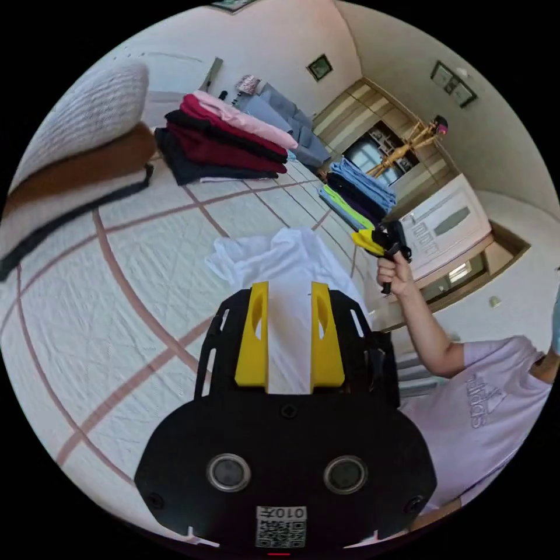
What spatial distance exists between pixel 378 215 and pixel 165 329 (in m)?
0.92

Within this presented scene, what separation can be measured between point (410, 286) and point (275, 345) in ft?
1.14

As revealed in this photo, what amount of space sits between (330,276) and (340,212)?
547mm

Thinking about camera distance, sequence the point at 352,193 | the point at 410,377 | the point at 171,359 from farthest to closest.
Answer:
1. the point at 410,377
2. the point at 352,193
3. the point at 171,359

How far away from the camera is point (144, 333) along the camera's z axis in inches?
5.39

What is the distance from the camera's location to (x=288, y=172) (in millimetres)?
653

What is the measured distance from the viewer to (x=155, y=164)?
0.771 ft

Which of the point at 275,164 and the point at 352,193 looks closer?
the point at 275,164

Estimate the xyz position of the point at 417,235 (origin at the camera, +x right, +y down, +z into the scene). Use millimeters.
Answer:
(1771, -646, 1637)

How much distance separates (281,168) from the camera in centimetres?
42.7

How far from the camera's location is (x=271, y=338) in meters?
0.23

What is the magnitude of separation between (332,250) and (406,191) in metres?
3.52

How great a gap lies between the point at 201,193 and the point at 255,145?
0.558 feet

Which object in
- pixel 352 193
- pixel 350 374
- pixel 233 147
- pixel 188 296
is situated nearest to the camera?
pixel 350 374

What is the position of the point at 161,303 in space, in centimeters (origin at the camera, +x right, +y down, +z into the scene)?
(-14.2, 2.0, 16.3)

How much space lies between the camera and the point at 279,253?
0.32 meters

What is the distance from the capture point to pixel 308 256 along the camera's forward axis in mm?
379

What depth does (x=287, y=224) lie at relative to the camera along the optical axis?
399mm

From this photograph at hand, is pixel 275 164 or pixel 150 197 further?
pixel 275 164

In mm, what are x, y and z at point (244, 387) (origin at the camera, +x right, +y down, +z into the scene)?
(-16, 43, 61)

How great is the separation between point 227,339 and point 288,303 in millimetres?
201

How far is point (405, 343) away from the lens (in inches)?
51.05
